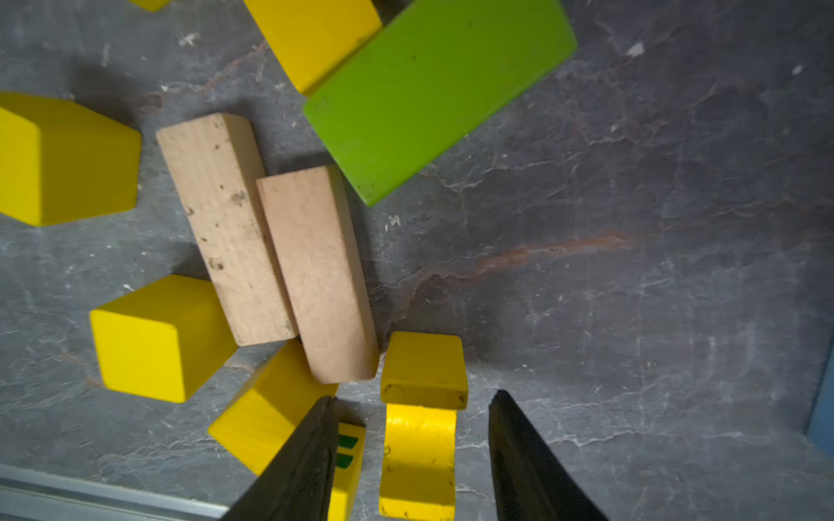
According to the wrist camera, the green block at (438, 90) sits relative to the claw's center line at 8.9 centimetres up.
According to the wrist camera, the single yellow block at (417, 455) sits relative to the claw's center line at 3.2 centimetres down.
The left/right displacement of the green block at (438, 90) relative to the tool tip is 0.6 centimetres to the right.
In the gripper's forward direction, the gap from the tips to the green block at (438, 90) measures 1.8 centimetres.
